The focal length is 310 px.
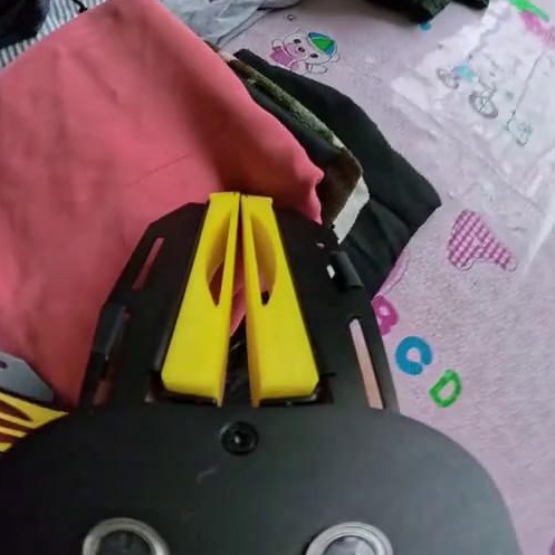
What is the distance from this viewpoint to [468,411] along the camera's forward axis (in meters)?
0.317

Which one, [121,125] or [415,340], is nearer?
[121,125]

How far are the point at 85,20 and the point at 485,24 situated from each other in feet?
2.413

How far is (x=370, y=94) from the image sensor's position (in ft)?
1.316

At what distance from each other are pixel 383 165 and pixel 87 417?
0.355m

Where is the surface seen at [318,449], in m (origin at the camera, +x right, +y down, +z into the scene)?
(0.008, 0.030, 0.053)

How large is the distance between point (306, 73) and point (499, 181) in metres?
0.329

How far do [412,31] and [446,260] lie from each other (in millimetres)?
419

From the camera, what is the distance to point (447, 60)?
415mm

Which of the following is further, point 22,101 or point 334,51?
point 334,51

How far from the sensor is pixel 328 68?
411mm

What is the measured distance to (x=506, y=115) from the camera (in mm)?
395

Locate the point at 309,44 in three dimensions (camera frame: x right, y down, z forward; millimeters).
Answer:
(66, -376, 422)

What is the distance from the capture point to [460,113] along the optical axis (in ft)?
1.296

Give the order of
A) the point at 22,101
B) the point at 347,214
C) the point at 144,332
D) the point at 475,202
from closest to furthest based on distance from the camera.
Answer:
1. the point at 144,332
2. the point at 22,101
3. the point at 347,214
4. the point at 475,202

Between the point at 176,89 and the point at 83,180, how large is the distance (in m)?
0.076

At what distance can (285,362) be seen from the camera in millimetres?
71

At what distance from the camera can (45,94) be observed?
13.9 centimetres

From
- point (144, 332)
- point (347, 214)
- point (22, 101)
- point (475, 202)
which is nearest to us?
point (144, 332)

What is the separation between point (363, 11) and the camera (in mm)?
437

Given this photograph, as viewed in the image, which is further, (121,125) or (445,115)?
(445,115)

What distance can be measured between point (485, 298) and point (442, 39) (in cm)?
45.6

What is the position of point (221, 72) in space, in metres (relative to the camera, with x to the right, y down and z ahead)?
(-0.029, -0.114, 0.148)
